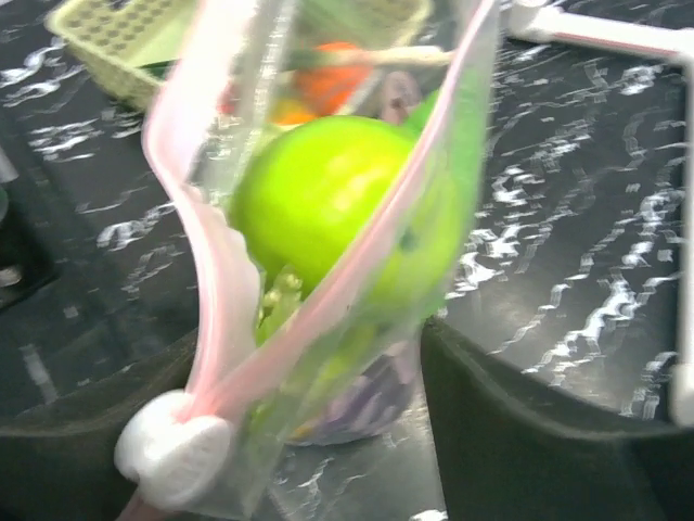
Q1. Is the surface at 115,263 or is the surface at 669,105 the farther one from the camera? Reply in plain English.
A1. The more distant is the surface at 669,105.

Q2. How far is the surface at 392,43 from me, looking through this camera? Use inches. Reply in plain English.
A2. Roughly 15.9 inches from the viewpoint.

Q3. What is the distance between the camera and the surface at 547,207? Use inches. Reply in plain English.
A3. 17.0 inches from the camera.

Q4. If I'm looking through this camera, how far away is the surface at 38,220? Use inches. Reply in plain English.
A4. Approximately 17.1 inches.

